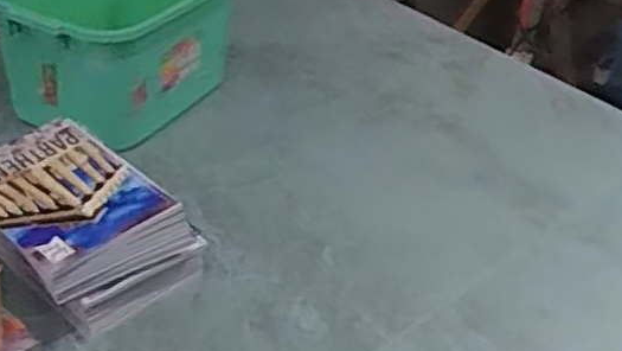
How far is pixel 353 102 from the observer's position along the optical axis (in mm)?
1260

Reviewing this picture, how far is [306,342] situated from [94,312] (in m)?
0.224

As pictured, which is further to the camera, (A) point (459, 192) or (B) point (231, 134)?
(B) point (231, 134)

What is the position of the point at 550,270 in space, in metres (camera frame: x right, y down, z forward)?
(0.290, 0.115, 0.948)

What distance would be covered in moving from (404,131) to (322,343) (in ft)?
1.449

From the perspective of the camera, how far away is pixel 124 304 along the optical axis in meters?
0.826

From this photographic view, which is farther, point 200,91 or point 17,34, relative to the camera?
point 200,91

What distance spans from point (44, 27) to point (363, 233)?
1.632 ft

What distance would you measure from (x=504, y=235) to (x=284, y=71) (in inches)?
21.79

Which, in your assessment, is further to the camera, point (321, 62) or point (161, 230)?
point (321, 62)

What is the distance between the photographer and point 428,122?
126.7cm

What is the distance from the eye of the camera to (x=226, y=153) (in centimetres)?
114.7

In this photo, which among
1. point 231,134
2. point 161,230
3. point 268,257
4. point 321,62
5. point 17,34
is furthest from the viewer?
point 321,62

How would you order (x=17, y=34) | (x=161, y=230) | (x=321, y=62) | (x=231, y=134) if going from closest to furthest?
(x=161, y=230) → (x=17, y=34) → (x=231, y=134) → (x=321, y=62)

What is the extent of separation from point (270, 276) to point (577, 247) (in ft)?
1.348

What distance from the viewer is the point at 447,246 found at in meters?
0.974

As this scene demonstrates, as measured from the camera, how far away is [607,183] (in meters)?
1.184

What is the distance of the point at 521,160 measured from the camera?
1.219m

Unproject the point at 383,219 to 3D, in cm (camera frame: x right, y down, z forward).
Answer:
(9.4, 5.8, 101.0)

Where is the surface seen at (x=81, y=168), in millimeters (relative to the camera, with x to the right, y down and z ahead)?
(-257, -7, 863)

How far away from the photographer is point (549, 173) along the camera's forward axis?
46.88 inches

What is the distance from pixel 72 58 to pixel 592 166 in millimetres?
794

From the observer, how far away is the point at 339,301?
2.879ft
